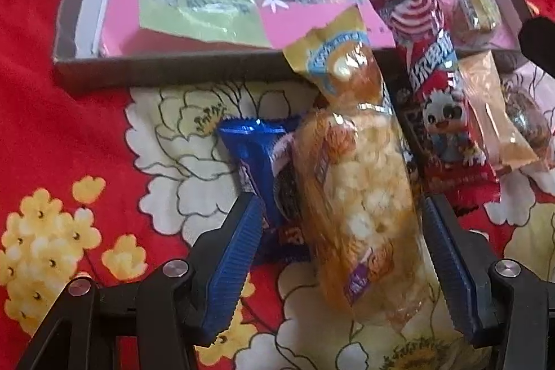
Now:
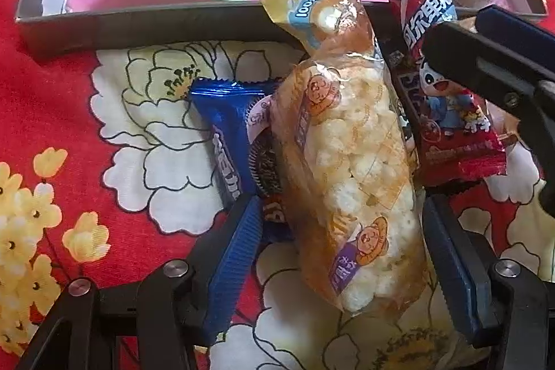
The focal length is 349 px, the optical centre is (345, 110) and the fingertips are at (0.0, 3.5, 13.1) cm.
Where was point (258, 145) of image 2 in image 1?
[281, 177]
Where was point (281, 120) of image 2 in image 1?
[302, 157]
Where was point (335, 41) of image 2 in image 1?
[350, 95]
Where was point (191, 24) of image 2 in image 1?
[217, 66]
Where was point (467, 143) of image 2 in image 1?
[465, 174]
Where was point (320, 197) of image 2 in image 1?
[337, 225]
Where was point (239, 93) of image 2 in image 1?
[263, 131]
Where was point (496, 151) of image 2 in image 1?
[491, 182]
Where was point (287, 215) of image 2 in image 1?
[306, 238]
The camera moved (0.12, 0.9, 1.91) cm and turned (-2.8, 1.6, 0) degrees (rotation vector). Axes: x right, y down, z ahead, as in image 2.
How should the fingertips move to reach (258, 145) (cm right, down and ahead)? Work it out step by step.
Match in image 1: (281, 177)
Lens distortion: too large to triangulate
Estimated depth ≈ 13.0 cm
Right of the camera = (x − centre x) × depth / focal length = (258 − 345) × 13.0 / 349 = -3.2 cm
Down from the camera = (y − centre y) × depth / focal length = (145 − 110) × 13.0 / 349 = 1.3 cm
From the fingertips = (right, down, depth) − fingertips = (-3.2, 1.3, 13.0) − (0.0, 3.5, 13.1) = (-3.2, -2.2, -0.1) cm
Would the fingertips close on that exact spot? no
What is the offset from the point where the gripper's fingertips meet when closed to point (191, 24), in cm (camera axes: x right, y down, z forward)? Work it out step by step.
Match in image 1: (217, 66)
Lens distortion: too large to triangulate
Estimated depth ≈ 13.3 cm
Right of the camera ≈ -6.4 cm
Down from the camera ≈ -3.6 cm
From the fingertips = (right, down, depth) − fingertips = (-6.4, -3.6, 13.3) − (0.0, 3.5, 13.1) = (-6.4, -7.1, 0.2) cm
Would the fingertips close on that exact spot? no
